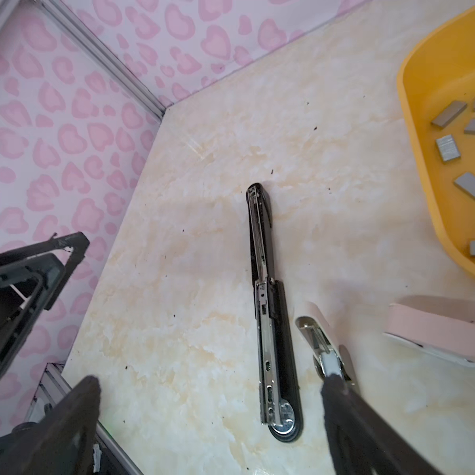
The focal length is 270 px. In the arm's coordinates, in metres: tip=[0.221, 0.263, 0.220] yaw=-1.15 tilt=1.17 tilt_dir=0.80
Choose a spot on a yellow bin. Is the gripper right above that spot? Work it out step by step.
Yellow bin: pixel (446, 66)
Where the gripper would land: (367, 404)
Error right in the picture ≈ 0.161 m
Error up in the picture ≈ 0.270 m
Picture right, in the arm's axes = (cos(yaw), sin(yaw)) = (cos(-1.15), sin(-1.15)) = (0.408, -0.913)
Picture up, in the arm's axes = (-sin(yaw), cos(yaw)) = (0.913, 0.408)
Move = error right × picture right + error up × picture up = 0.161 × (0.408, -0.913) + 0.270 × (0.913, 0.408) = (0.312, -0.037) m
New position = tip + move = (0.221, 0.263) + (0.312, -0.037) = (0.533, 0.226) m
Distance to move = √(0.312² + (-0.037)²) = 0.314 m
Lined up (within 0.02 m)? 0.314 ≥ 0.02, so no
